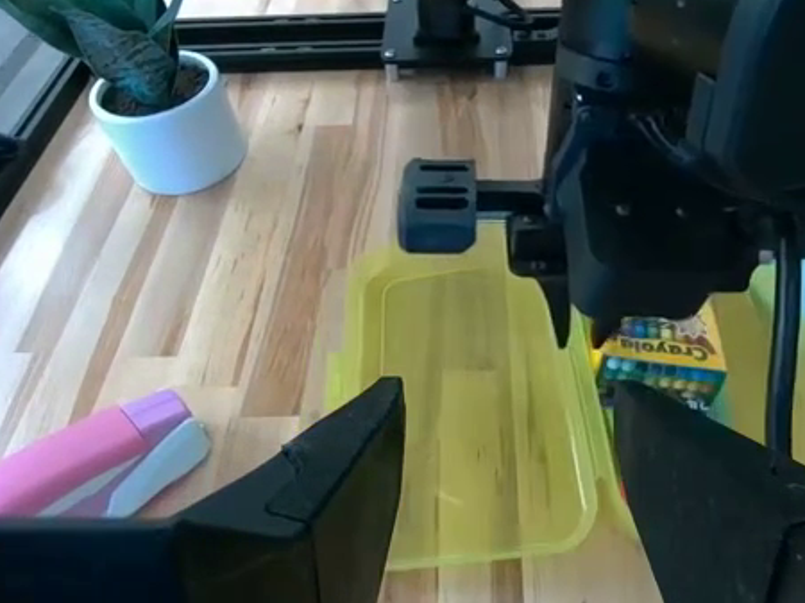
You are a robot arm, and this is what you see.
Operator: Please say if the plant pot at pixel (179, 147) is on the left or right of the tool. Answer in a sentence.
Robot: The plant pot at pixel (179, 147) lies to the gripper's left.
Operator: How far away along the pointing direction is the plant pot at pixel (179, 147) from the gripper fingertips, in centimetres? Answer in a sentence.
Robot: The along-axis distance from the fingertips to the plant pot at pixel (179, 147) works out to 36.4 cm.
